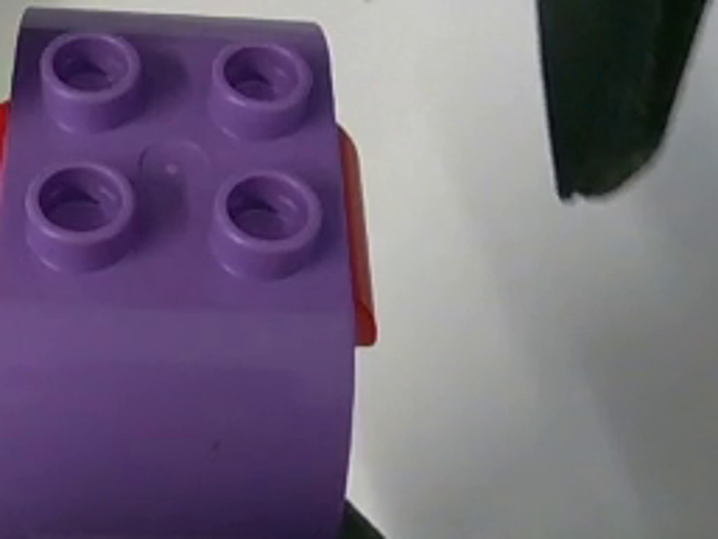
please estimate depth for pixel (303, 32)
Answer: 11.2 centimeters
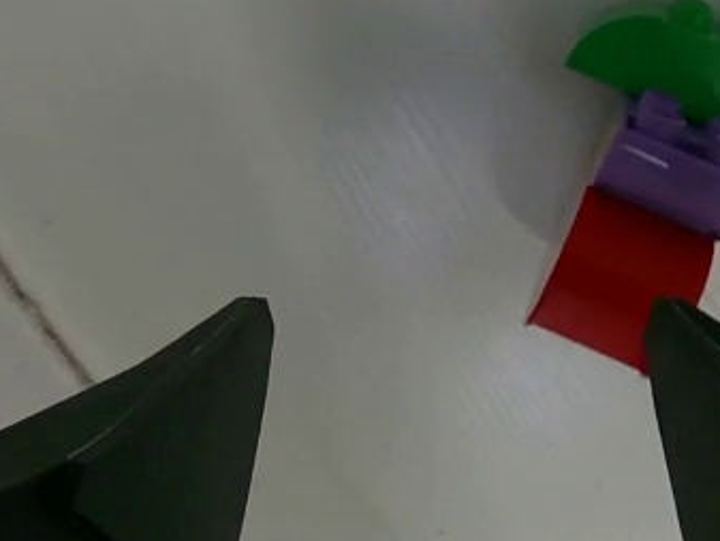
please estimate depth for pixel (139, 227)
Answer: 28.3 centimeters
